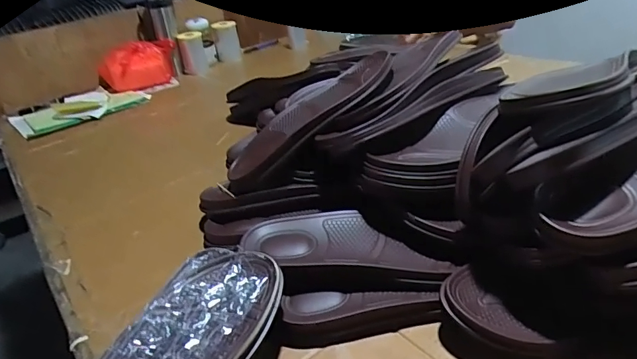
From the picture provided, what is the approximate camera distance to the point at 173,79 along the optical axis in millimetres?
1246

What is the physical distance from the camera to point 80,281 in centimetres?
52.4

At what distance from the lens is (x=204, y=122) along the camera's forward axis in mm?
959

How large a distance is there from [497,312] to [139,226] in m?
0.45

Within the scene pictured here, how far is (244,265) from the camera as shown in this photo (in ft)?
1.41

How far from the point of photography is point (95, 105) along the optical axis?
3.571 ft

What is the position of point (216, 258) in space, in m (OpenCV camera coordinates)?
(-0.097, 0.076, 0.447)

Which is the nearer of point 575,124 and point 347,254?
point 575,124

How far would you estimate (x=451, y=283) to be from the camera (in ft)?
1.34

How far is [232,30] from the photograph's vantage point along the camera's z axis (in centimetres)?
134.6

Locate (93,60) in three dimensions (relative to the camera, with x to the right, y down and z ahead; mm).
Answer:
(-604, -319, 1252)

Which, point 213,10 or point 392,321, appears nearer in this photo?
point 392,321

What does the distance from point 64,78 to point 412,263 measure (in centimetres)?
112.0

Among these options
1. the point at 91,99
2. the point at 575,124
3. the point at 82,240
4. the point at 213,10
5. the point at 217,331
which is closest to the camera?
the point at 217,331

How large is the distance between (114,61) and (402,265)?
40.28 inches

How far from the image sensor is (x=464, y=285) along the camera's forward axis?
0.41 metres

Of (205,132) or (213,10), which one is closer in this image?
(205,132)

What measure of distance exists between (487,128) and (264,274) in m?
0.24

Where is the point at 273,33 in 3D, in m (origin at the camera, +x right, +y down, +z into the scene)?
(-0.145, -0.467, 1.492)

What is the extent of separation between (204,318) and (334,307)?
0.12m

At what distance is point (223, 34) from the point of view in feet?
4.39

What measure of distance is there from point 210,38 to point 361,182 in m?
0.98

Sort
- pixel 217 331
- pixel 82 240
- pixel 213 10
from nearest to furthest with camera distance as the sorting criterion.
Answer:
pixel 217 331 → pixel 82 240 → pixel 213 10
